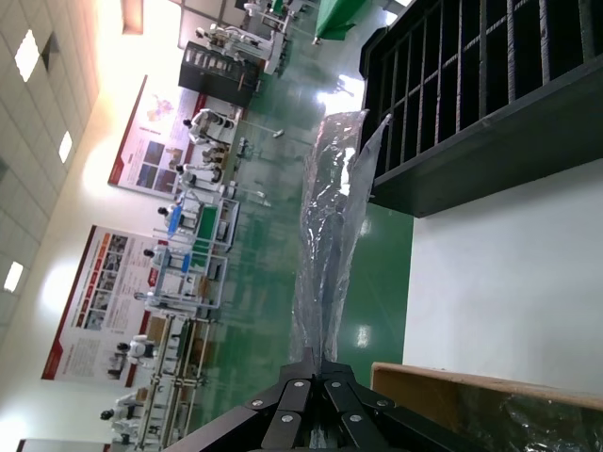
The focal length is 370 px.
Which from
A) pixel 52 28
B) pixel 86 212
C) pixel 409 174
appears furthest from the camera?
pixel 86 212

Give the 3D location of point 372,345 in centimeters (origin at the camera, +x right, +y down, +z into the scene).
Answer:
(42.1, 69.2, 211.2)

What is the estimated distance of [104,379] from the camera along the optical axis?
680.4 cm

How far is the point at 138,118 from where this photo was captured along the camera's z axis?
7945 millimetres

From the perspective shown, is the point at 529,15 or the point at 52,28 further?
the point at 52,28

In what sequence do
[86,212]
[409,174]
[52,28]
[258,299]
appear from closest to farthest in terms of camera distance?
[409,174] < [258,299] < [52,28] < [86,212]

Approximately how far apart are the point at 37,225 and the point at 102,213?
44.65 inches

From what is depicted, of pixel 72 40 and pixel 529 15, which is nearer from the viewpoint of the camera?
pixel 529 15

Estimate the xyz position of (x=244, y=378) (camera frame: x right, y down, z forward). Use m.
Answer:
(-0.627, 1.771, 4.239)

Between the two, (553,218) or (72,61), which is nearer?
(553,218)

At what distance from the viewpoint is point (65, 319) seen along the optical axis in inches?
266.86

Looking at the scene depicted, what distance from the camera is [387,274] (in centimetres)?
215.3

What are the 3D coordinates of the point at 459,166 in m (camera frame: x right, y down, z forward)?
(0.208, -0.075, 0.478)

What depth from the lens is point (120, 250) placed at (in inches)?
289.34

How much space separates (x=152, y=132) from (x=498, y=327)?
8.524 m

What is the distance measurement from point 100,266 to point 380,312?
262.08 inches

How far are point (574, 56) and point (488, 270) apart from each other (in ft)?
0.917

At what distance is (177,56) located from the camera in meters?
8.424

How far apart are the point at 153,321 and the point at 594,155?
7371mm

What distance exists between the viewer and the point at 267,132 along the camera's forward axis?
6.430 meters

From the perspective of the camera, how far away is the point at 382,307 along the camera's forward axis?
211.6 cm

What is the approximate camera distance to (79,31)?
254.72 inches

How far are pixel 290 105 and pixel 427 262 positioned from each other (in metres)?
4.951
